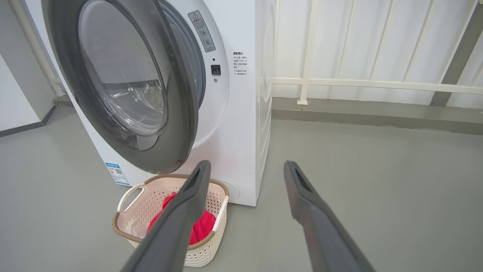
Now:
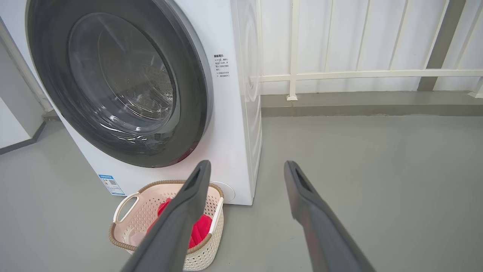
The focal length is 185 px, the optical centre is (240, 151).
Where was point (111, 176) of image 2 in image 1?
[118, 166]
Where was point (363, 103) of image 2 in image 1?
[374, 113]
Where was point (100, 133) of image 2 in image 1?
[111, 121]
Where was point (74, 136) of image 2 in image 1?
[84, 122]
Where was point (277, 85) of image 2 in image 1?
[288, 88]
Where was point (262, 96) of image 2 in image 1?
[273, 98]
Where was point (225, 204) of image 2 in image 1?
[229, 203]
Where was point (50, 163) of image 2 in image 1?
[57, 147]
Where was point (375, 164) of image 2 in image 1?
[383, 176]
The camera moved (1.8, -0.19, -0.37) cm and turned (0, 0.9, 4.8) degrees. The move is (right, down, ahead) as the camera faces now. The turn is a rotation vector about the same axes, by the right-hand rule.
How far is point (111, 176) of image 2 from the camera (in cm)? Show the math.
Match in image 1: (118, 166)
Lens distortion: small
Without the rotation = (118, 166) rotated by (0, -0.9, -4.8) degrees = (115, 177)
Parallax in x = 115 - 111 = 4 px, too small to triangulate
Depth by eye ≈ 71.3 cm
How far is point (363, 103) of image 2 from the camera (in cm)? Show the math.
Match in image 1: (374, 113)
Lens distortion: small
Without the rotation = (374, 113) rotated by (0, -0.9, -4.8) degrees = (366, 103)
Parallax in x = 366 - 363 = 3 px, too small to triangulate
Depth by eye ≈ 116.7 cm
